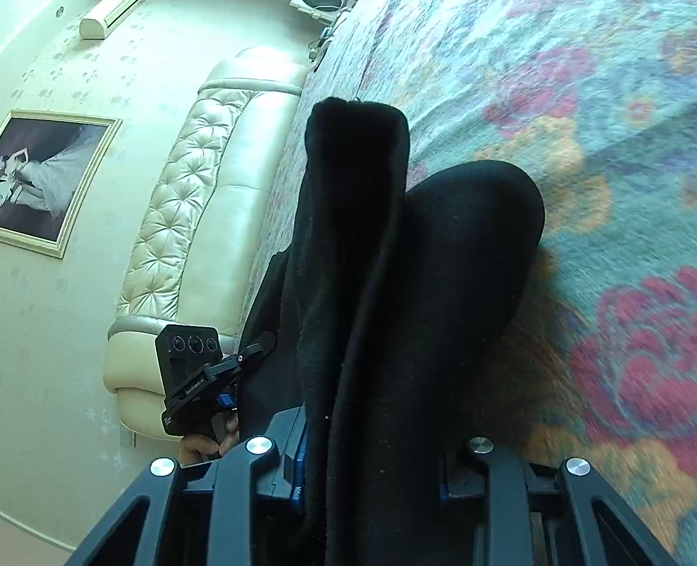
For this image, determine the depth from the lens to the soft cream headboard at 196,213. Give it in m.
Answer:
Around 1.352 m.
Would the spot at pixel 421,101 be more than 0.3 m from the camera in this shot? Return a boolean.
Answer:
False
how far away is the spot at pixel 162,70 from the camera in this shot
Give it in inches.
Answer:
About 62.9 in.
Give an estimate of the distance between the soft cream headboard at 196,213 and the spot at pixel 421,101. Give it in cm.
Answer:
They're about 137.8 cm apart.
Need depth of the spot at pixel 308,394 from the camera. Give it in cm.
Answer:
Its depth is about 8.7 cm.
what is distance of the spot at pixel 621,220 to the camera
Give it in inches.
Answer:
Its depth is about 2.6 in.
